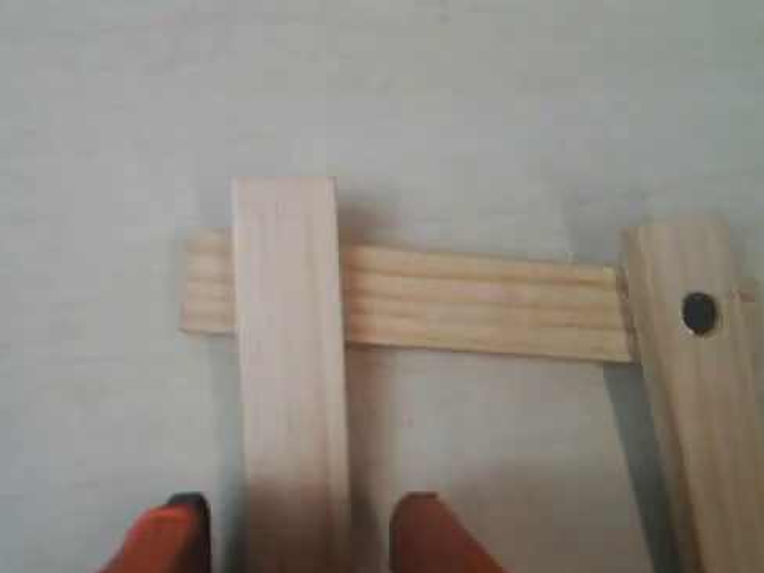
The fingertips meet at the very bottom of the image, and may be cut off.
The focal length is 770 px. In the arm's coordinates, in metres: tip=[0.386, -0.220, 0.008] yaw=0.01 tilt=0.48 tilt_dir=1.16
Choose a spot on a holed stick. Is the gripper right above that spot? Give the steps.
Holed stick: pixel (701, 458)
Going straight down, the gripper lands at: (301, 543)
Gap right in the picture ≈ 0.072 m
Gap up in the picture ≈ 0.013 m
Picture right, in the arm's axes = (cos(yaw), sin(yaw)) = (cos(0.01), sin(0.01)) = (1.000, 0.010)
Picture up, in the arm's axes = (-sin(yaw), cos(yaw)) = (-0.010, 1.000)
Move = gap right * picture right + gap up * picture up = 0.072 * (1.000, 0.010) + 0.013 * (-0.010, 1.000) = (0.072, 0.014) m
Goal = tip + move = (0.386, -0.220) + (0.072, 0.014) = (0.458, -0.206) m
Length of the move = sqrt(0.072^2 + 0.014^2) = 0.073 m
Lined up (within 0.02 m)? 0.073 >= 0.02, so no
